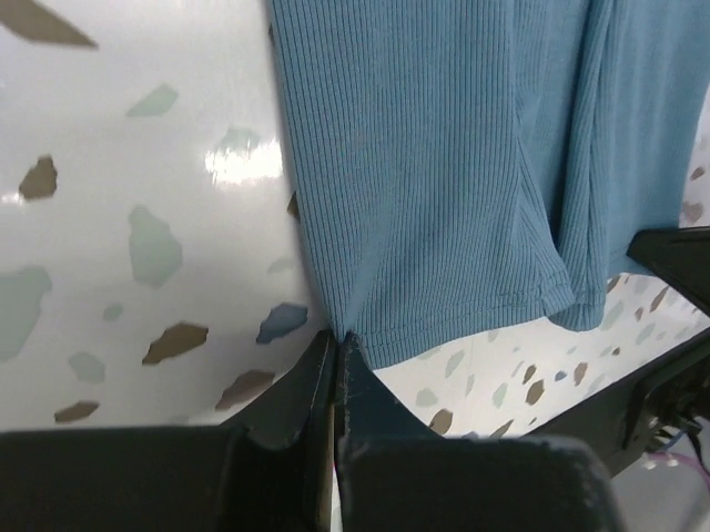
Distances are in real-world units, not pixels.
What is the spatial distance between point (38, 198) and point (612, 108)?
0.19 m

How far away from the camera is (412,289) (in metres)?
0.15

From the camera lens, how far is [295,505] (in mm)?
55

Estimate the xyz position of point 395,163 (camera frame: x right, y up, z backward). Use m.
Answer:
(0.010, 0.032, -0.132)

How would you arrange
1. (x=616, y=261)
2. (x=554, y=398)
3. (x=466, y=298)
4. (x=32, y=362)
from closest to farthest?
1. (x=32, y=362)
2. (x=466, y=298)
3. (x=616, y=261)
4. (x=554, y=398)

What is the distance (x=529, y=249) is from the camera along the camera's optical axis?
0.16 metres

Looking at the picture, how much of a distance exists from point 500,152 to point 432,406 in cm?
12.0

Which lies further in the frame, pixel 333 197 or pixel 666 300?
pixel 666 300

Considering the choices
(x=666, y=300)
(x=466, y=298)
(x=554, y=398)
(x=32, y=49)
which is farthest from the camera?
(x=666, y=300)

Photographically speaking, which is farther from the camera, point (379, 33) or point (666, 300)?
point (666, 300)

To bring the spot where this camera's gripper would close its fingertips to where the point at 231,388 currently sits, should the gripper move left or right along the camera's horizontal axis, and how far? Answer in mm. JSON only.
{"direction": "left", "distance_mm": 34}

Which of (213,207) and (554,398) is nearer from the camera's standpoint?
(213,207)

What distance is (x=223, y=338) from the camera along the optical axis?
0.430 feet

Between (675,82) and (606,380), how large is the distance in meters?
0.19

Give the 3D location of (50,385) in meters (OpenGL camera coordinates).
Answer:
(-0.081, -0.030, -0.111)

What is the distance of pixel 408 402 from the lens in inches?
7.53

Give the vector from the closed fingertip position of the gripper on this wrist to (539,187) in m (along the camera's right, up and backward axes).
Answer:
(0.077, 0.056, -0.018)

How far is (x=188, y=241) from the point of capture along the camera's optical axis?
4.47 inches

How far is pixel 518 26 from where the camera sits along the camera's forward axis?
0.437 feet

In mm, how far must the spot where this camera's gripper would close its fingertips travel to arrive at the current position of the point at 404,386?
52

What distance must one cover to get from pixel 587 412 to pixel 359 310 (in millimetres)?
231

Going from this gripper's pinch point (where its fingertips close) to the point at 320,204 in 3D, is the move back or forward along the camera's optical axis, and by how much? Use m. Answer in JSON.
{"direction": "back", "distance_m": 0.024}

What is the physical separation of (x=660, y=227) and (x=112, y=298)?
235mm

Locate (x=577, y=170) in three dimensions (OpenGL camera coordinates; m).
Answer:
(0.082, 0.038, -0.164)

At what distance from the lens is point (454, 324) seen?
16.2cm

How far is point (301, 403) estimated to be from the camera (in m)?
0.08

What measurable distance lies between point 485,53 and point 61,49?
0.11 meters
